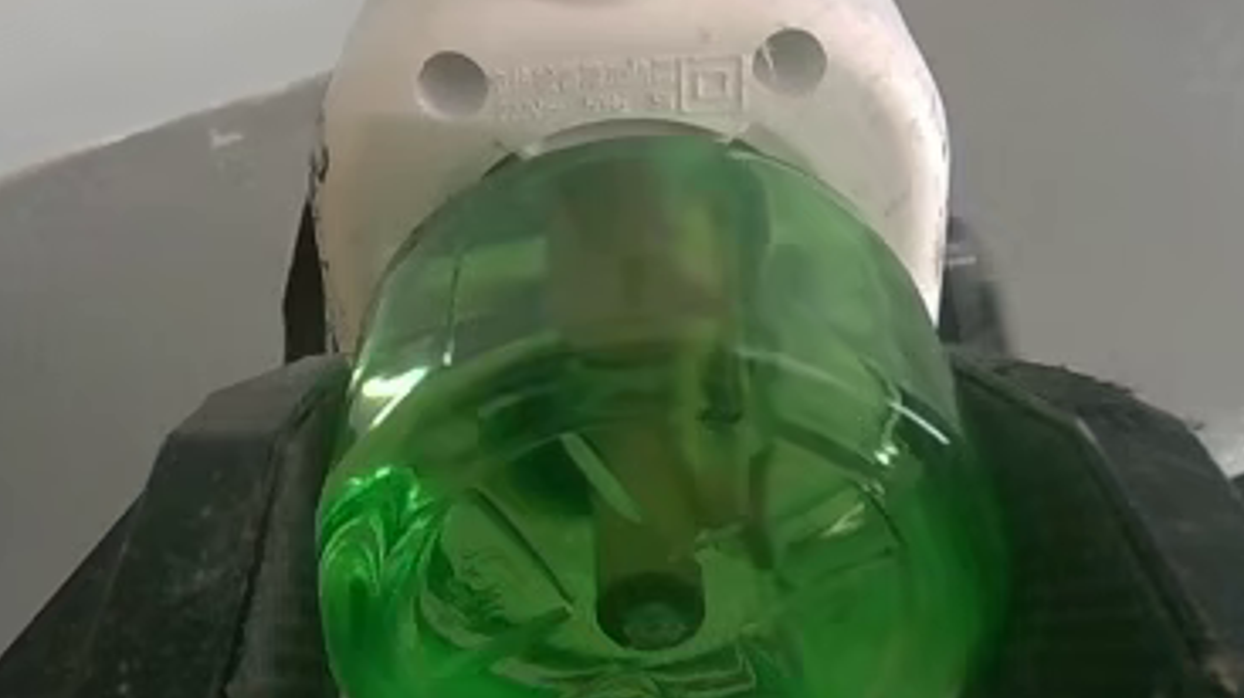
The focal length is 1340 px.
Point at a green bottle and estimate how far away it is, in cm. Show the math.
Pixel: (662, 567)
Edges: (320, 524), (967, 452)
Size in pixels = √((967 − 320)² + (524 − 452)²) = 651 px
True size ≈ 3.8 cm
Distance = focal length × true size ÷ size in pixels = 1340 × 3.8 ÷ 651 = 7.8 cm
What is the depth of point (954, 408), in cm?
8.3
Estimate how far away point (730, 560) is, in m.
0.079
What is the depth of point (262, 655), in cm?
6.8
